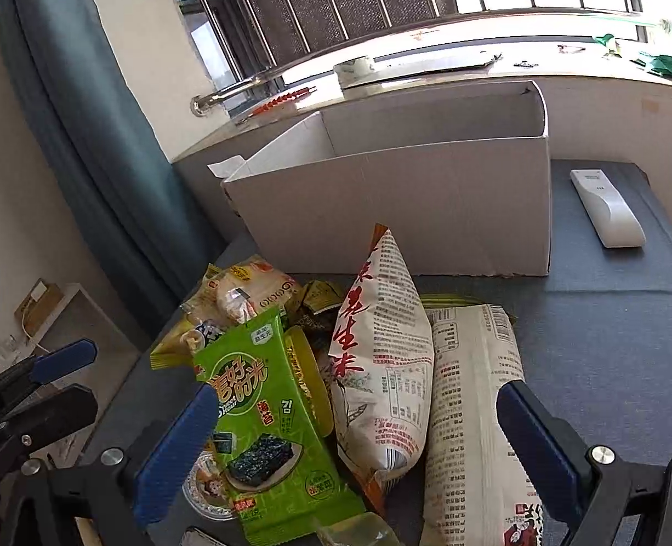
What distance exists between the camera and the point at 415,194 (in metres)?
0.242

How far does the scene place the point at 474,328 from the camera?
0.187 metres

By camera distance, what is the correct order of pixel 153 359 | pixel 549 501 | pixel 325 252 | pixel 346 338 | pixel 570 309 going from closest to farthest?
pixel 549 501, pixel 346 338, pixel 570 309, pixel 153 359, pixel 325 252

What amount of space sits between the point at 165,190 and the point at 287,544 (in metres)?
0.681

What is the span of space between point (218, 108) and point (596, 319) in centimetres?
100.8

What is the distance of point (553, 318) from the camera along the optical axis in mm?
206

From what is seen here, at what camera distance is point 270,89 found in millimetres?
1041

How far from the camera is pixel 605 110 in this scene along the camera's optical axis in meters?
0.293

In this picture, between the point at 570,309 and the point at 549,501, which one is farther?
the point at 570,309

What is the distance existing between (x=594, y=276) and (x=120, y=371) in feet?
3.898

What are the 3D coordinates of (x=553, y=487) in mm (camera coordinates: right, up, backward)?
(53, -53, -58)

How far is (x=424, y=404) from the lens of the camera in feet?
0.492

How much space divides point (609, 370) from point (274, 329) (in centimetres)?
22.5

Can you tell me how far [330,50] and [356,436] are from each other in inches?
37.77

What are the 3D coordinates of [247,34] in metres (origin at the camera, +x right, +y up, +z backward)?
(-0.290, 0.759, -0.849)

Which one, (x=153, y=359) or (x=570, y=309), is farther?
(x=153, y=359)

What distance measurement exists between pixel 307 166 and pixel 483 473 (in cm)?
23.8

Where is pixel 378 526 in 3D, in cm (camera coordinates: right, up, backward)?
(1.9, -12.4, -13.0)

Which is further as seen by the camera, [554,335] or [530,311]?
[530,311]

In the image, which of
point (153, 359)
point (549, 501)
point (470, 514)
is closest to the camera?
point (549, 501)

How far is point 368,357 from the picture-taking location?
17.1 centimetres

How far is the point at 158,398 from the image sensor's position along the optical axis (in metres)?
0.288

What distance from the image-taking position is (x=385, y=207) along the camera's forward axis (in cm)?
26.1
